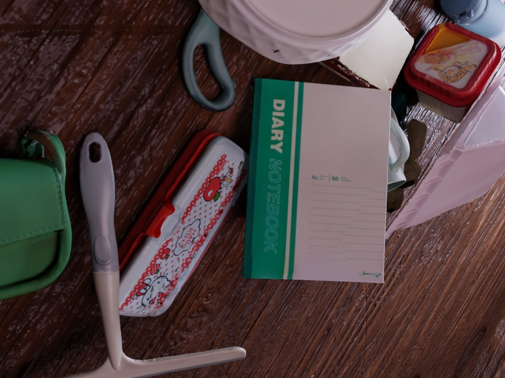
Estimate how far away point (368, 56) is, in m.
0.537
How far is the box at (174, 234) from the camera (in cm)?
52.0
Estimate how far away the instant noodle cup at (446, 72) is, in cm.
77.9
